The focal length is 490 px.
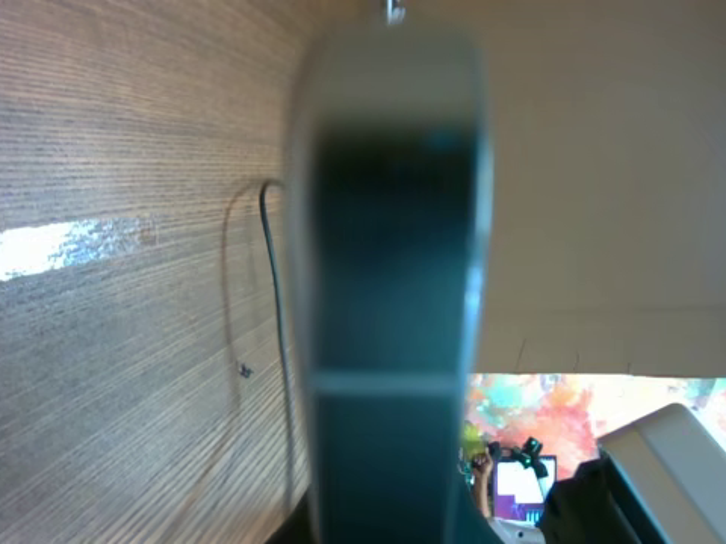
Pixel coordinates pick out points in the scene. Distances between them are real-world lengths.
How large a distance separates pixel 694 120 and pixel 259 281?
31.49 inches

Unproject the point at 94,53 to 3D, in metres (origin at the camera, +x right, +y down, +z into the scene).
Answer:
(-0.118, -0.096, 0.221)

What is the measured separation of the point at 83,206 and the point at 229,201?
0.394 ft

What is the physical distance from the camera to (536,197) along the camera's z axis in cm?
87.0

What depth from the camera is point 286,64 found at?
41.7cm

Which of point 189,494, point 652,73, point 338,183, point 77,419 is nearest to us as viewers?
point 338,183

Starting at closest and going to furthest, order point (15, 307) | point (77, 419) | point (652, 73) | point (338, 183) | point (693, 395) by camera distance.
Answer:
point (338, 183), point (15, 307), point (77, 419), point (652, 73), point (693, 395)

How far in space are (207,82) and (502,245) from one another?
2.294 ft

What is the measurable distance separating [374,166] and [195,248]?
0.884ft

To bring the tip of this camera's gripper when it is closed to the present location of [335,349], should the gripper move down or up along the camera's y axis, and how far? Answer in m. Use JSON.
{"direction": "up", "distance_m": 0.026}

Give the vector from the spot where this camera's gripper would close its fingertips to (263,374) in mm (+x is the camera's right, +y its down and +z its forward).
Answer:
(-79, 43, 281)

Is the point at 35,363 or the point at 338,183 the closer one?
the point at 338,183

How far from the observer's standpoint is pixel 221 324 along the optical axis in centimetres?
31.8

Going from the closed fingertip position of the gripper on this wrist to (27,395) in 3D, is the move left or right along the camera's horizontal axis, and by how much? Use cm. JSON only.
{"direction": "left", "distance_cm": 13.0}

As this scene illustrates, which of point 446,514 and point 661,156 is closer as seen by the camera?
point 446,514

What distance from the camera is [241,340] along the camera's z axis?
344 mm

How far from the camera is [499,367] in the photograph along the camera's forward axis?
96.5 centimetres

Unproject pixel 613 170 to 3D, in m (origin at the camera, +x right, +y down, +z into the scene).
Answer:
(0.437, -0.178, 0.828)

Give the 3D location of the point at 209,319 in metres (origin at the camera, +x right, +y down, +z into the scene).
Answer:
(-0.093, 0.029, 0.305)

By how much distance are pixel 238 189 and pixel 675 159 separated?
30.88 inches

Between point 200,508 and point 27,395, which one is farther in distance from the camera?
point 200,508

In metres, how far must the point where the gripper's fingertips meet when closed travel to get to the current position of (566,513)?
0.103

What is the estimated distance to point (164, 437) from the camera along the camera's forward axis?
0.866 ft

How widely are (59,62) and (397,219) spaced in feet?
0.719

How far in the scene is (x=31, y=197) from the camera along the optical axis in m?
0.191

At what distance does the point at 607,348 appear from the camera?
0.910m

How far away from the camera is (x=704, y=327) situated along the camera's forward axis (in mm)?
867
